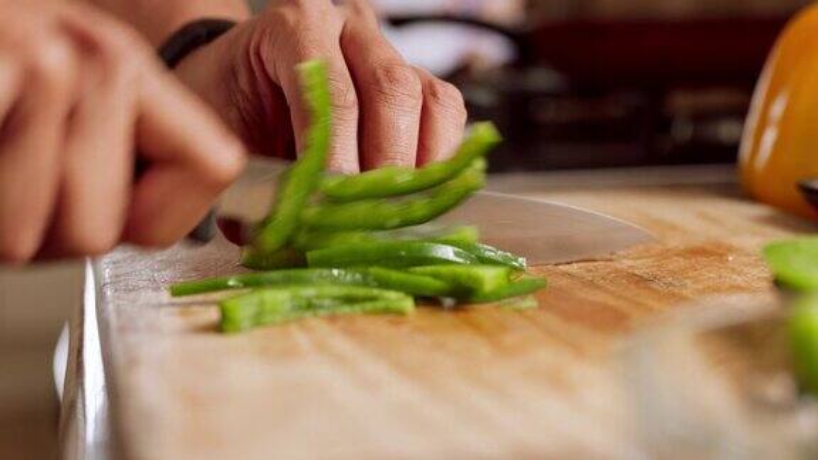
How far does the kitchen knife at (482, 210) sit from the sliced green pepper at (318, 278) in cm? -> 11.3 cm.
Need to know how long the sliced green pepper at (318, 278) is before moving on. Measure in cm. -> 9.2 cm.
